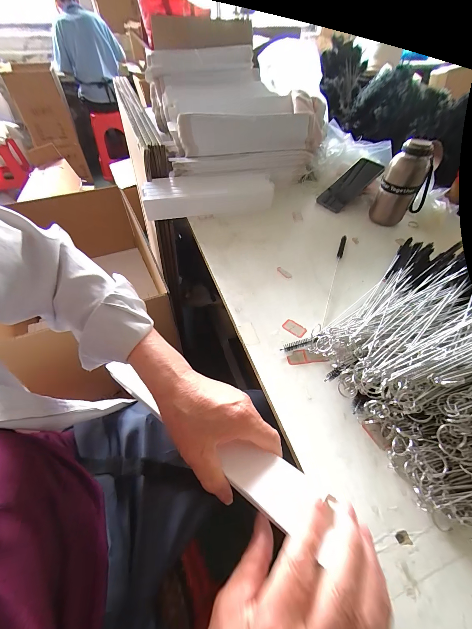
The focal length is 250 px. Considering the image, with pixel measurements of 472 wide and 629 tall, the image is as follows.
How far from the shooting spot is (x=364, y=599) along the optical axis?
6.39 inches

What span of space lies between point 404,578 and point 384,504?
2.10 inches

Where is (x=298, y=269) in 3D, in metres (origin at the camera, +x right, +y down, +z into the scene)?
(0.125, -0.089, 0.505)

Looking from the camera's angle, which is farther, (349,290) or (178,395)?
(349,290)

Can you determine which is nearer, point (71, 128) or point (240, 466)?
point (240, 466)

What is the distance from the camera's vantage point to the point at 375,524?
253mm

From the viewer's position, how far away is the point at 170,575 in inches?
14.75

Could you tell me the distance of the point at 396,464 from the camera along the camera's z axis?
282 mm

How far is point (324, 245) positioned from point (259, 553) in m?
0.51

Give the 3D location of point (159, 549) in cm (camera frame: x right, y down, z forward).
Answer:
(-9.8, 30.4, 32.9)

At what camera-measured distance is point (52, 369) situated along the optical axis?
0.53 meters

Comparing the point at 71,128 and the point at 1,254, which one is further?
the point at 71,128

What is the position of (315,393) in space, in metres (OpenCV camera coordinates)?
(0.106, 0.105, 0.339)

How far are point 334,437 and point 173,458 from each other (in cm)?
24.3

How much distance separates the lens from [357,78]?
1.08m

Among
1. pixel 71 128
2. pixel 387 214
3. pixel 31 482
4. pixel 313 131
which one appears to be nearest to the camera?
pixel 31 482

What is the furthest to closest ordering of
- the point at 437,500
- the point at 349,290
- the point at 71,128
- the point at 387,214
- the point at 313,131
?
the point at 71,128
the point at 313,131
the point at 387,214
the point at 349,290
the point at 437,500

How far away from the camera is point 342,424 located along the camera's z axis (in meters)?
0.32

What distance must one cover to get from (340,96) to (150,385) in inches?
49.05

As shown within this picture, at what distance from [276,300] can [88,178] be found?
8.633 feet

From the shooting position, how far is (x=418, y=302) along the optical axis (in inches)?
14.21

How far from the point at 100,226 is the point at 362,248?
1.03 meters

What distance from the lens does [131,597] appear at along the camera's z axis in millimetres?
286
